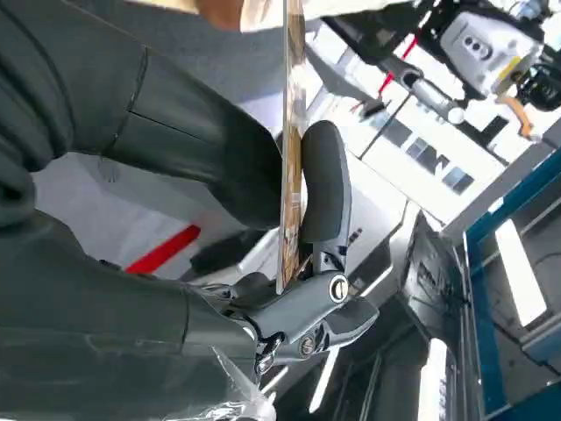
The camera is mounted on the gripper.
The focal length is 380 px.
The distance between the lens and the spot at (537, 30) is 156 cm.
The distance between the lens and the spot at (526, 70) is 159 cm.
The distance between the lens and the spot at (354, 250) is 565 cm.
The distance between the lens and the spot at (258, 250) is 102 cm.
